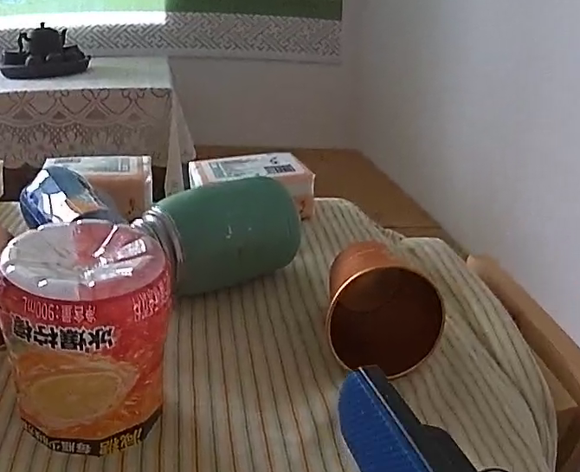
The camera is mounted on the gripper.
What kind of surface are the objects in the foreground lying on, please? They are on a surface covered with a pale striped cloth.
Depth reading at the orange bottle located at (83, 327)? Looks like 206 mm.
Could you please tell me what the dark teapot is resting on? A dark tray.
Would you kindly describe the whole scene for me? Several items sit on a striped cloth, including an upside-down red container with Chinese text, a green jar or bottle on its side and a copper-coloured cup on its side, with boxes behind them. A blue and black gripper tip reaches in from the bottom of the view. In the background, a dark tea set stands on a table with a white lace cloth, near plain pale walls.
